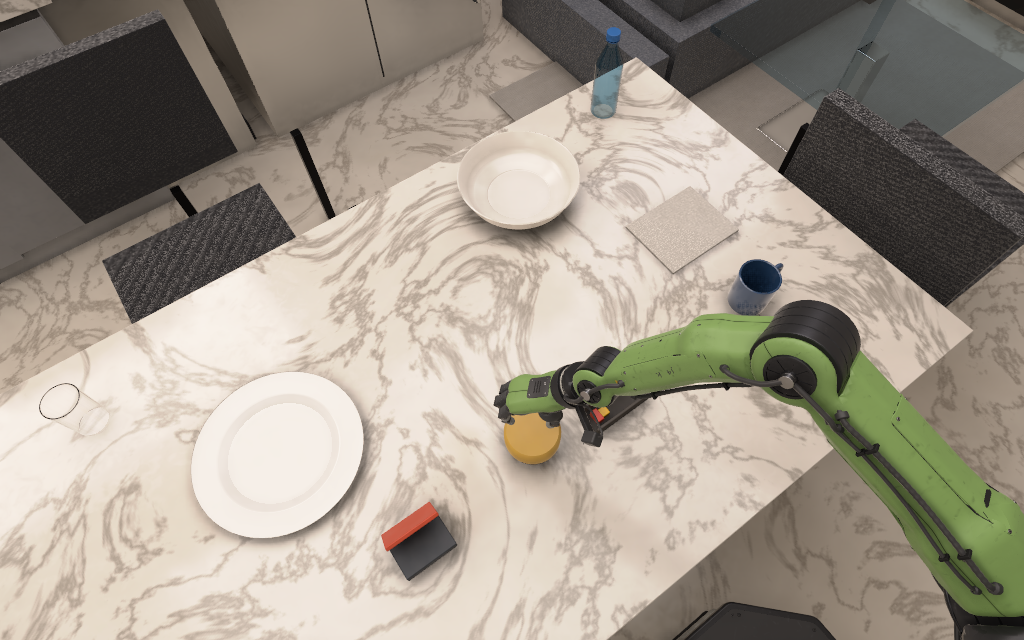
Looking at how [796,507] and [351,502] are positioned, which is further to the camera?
[796,507]

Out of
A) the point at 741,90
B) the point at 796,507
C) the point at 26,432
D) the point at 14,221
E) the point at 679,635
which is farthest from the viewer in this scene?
the point at 741,90

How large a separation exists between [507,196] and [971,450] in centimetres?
166.3

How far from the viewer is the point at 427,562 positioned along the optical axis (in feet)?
3.50

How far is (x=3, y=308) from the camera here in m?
2.27

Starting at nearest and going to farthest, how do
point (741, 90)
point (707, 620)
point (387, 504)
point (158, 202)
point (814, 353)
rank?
1. point (814, 353)
2. point (387, 504)
3. point (707, 620)
4. point (158, 202)
5. point (741, 90)

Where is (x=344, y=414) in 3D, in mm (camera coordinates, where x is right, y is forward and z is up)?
(-323, 1216, -182)

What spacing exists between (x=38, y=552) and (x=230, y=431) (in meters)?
0.37

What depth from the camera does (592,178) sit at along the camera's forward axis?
151.5cm

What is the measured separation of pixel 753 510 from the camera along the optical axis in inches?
44.48

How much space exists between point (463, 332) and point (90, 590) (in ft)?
2.62

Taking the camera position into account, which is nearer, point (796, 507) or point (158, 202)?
point (796, 507)

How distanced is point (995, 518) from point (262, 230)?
5.716 ft

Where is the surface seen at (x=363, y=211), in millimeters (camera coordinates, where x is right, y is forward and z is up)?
(-348, 1478, 254)

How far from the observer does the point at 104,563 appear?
43.53 inches

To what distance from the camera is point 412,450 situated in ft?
3.92

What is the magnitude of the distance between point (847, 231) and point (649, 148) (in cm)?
49.3

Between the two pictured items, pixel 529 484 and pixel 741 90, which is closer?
pixel 529 484

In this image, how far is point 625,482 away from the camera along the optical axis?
3.800 ft

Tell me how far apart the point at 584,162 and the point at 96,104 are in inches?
49.54

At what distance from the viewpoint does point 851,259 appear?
138.8cm

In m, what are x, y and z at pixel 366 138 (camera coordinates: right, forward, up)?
(-0.611, 2.650, 0.762)

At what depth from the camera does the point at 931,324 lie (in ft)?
4.28
